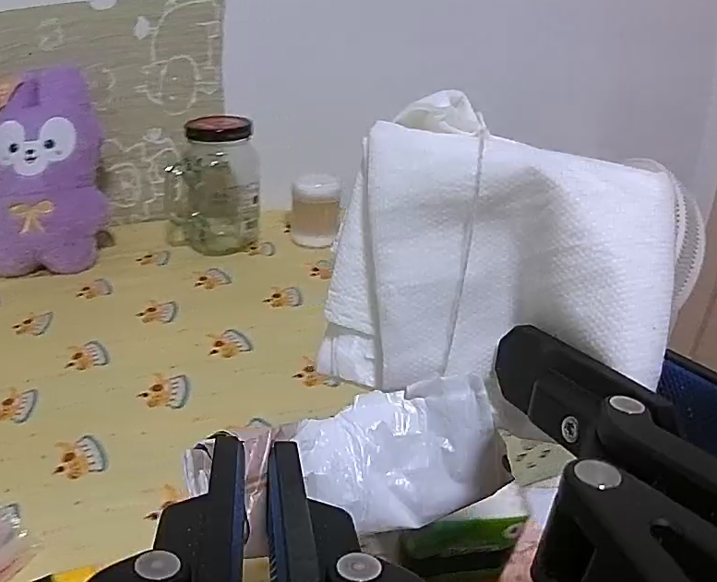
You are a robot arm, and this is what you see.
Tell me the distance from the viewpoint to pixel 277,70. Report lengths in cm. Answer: roughly 64.3 cm
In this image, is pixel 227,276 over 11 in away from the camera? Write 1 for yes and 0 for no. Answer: 1
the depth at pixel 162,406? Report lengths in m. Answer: roughly 0.380 m
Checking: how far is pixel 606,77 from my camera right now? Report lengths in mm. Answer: roughly 851 mm
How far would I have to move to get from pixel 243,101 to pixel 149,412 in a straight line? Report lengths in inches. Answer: roughly 16.4 in
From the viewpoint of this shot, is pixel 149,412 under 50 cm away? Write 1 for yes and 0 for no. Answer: 1
